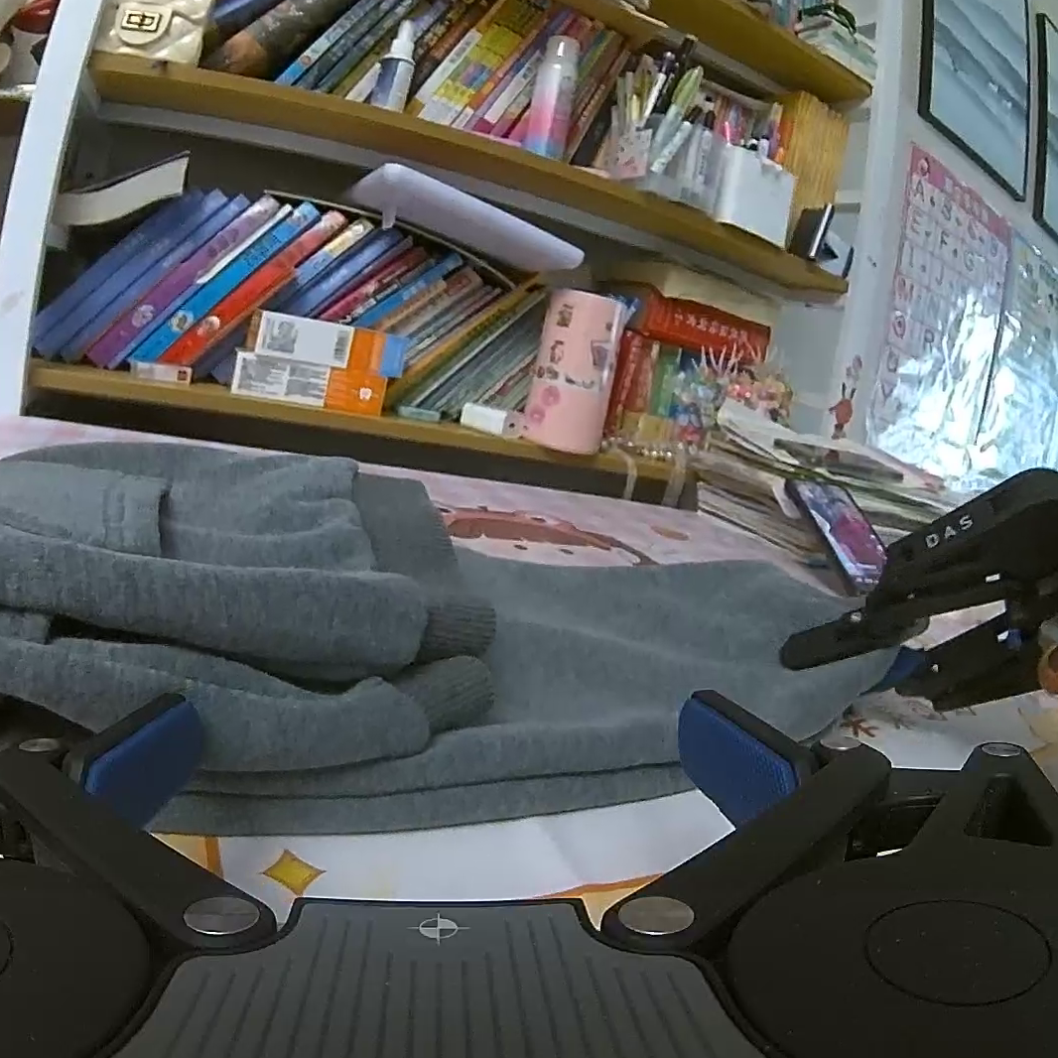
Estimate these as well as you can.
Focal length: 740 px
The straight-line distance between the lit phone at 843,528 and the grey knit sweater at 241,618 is 59.1 cm.
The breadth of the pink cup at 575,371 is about 8.0 cm.
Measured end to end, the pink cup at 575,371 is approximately 16.2 cm.
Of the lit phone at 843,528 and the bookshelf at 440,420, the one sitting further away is the bookshelf.
